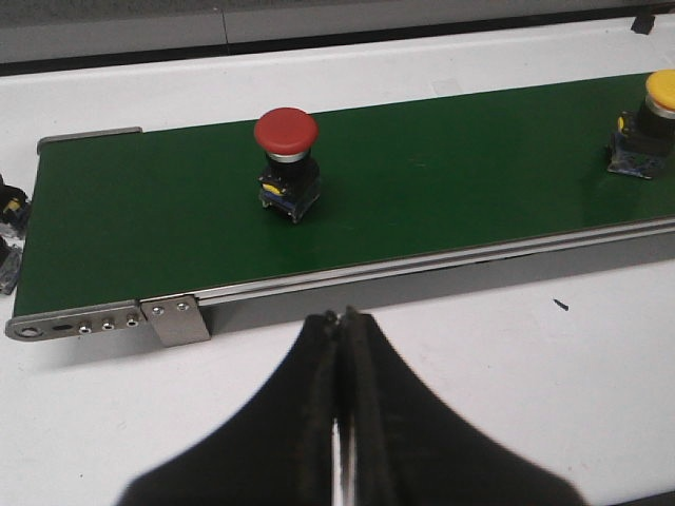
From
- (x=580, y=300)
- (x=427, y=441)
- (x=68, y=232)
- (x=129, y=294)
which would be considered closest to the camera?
(x=427, y=441)

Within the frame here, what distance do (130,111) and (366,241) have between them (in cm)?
30.6

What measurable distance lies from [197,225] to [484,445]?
0.326 m

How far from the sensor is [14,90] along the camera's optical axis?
1.744 feet

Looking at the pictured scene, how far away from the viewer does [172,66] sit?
561 millimetres

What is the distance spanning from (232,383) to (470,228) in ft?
0.667

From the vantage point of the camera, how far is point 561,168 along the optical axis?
40.5 cm

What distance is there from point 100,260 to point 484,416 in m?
0.283

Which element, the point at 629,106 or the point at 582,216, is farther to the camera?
the point at 629,106

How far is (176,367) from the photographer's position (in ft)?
1.245

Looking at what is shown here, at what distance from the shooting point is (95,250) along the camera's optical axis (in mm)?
350

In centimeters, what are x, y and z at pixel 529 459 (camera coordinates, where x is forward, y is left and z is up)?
(35.3, -12.9, -15.3)

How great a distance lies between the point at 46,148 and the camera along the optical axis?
401 mm

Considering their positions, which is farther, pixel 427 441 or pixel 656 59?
pixel 656 59

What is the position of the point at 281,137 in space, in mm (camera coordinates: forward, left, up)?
(317, 35, 57)

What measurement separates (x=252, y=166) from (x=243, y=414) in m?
0.337

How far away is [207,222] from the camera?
0.366 m

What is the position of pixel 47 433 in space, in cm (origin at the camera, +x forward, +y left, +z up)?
(35.1, 19.4, -13.5)

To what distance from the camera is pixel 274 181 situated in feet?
1.124

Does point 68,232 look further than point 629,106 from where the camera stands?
No

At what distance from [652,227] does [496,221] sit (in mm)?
116

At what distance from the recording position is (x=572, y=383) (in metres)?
0.383

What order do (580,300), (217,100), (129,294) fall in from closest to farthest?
(129,294) < (580,300) < (217,100)
